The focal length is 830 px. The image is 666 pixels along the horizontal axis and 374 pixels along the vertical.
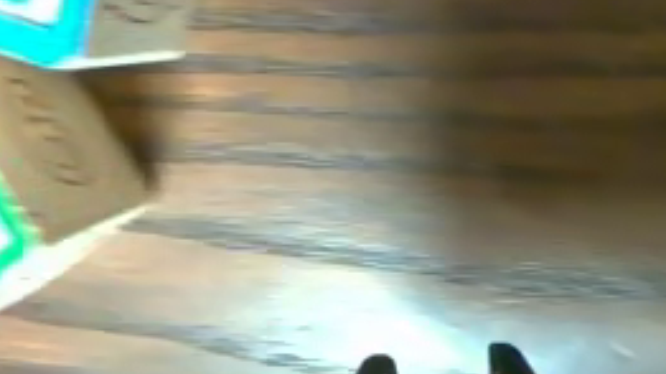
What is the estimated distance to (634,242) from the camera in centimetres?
11.5

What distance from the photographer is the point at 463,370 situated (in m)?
0.126

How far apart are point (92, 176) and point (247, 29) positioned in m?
0.031

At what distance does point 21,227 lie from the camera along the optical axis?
0.107m

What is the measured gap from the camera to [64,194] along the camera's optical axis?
0.378 ft

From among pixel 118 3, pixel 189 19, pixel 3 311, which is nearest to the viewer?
pixel 118 3

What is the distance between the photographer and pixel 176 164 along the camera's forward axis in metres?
0.132

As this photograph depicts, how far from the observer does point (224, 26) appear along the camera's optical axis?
0.413ft

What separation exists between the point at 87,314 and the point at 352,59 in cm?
6.2

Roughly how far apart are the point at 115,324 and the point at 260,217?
0.104ft

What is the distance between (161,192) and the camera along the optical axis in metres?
0.134

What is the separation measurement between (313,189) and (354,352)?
0.086 ft

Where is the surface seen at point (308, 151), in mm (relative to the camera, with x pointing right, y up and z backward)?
(-3, 6, -126)

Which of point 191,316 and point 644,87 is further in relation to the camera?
point 191,316

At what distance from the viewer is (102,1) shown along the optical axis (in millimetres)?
101

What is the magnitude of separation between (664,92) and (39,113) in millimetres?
88

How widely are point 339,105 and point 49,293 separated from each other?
59mm

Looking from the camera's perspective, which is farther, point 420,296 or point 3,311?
point 3,311

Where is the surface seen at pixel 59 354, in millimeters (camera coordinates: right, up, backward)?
(-45, -28, -145)

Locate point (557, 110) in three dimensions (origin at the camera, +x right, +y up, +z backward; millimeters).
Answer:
(32, 11, -115)

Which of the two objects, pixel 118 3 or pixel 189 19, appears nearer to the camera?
pixel 118 3

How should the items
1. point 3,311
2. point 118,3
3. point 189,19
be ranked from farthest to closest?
1. point 3,311
2. point 189,19
3. point 118,3

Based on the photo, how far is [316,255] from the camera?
0.423ft
